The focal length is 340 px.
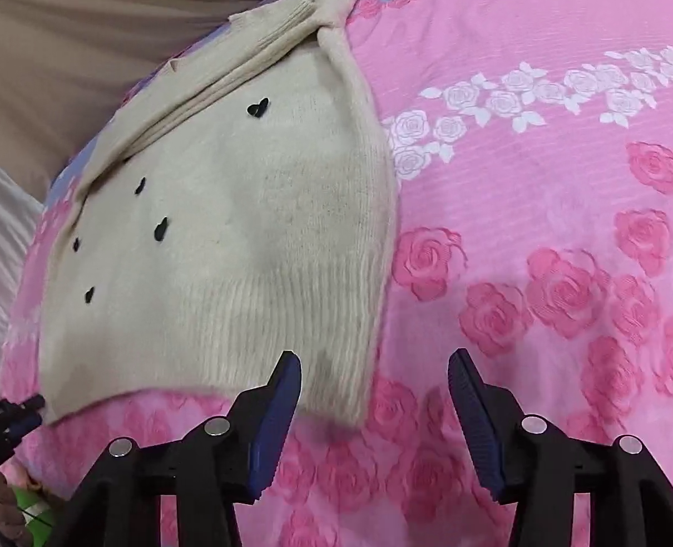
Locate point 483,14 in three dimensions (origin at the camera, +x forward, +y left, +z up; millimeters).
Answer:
(221, -122, 231)

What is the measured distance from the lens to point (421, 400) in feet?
0.449

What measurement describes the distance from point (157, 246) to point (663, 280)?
1.084ft

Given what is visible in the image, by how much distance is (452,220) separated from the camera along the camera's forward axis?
0.534 ft

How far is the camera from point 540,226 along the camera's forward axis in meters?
0.140

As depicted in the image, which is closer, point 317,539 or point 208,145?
point 317,539

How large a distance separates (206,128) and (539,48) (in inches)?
11.83

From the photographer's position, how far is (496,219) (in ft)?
0.499

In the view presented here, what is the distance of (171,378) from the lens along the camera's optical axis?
0.201 meters

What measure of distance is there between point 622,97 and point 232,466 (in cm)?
26.4

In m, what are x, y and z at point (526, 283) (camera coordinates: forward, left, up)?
(0.134, -0.082, -0.004)

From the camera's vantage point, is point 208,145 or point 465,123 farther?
point 208,145

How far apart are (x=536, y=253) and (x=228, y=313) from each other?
0.539 ft

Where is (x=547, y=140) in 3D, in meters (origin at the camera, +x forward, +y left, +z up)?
(0.154, -0.114, 0.074)

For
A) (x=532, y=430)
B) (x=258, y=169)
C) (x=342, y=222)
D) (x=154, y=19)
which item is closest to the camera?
(x=532, y=430)

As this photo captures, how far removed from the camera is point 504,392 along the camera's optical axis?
0.084 m

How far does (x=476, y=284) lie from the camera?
0.477ft

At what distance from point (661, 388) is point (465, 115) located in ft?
0.596

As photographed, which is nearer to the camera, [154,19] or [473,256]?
[473,256]

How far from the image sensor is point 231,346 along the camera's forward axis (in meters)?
0.184

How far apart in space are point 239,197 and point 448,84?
6.32 inches

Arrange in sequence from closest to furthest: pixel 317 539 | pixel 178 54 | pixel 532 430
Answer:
pixel 532 430
pixel 317 539
pixel 178 54

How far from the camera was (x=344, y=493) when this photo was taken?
132 mm
